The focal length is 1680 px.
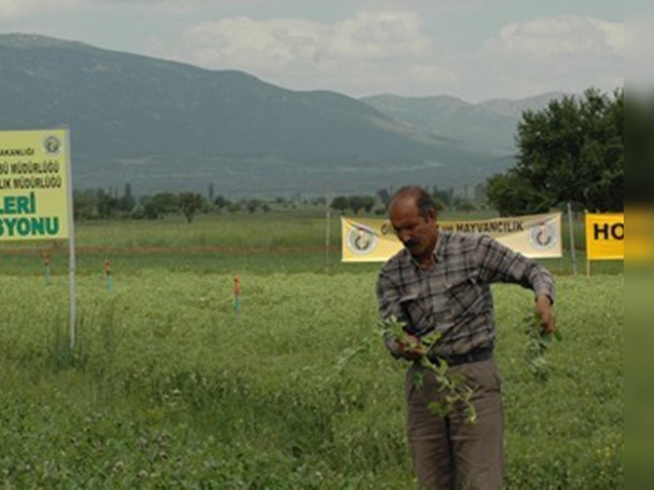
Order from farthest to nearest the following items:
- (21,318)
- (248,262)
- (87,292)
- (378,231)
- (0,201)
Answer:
(248,262) > (378,231) > (87,292) > (21,318) > (0,201)

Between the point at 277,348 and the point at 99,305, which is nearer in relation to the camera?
the point at 277,348

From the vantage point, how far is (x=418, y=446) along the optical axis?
7371 mm

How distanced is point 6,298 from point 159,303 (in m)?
3.82

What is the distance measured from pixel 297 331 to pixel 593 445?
1129 centimetres

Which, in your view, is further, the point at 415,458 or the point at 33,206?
the point at 33,206

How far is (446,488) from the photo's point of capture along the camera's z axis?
740 centimetres

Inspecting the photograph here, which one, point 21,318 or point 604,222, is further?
point 604,222

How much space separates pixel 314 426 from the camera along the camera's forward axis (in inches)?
497

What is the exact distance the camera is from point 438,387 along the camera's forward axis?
709cm

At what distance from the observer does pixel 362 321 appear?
2270cm

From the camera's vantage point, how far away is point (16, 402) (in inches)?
483

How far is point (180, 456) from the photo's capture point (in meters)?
9.54

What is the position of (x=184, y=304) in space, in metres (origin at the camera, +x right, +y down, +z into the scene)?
(-2.43, 1.02, 28.74)

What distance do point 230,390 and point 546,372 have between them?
2.88 meters

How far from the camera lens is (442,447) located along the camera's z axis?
7.34 m

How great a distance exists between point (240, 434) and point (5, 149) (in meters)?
7.57

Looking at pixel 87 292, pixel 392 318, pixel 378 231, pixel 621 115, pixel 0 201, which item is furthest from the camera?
pixel 378 231

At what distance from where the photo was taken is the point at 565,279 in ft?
125

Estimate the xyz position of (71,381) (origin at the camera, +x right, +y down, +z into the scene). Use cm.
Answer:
(-236, 126, 1547)

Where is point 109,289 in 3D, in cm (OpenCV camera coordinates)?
(-445, 91, 3428)

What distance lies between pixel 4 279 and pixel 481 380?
34.0m

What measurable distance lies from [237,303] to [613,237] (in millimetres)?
13250
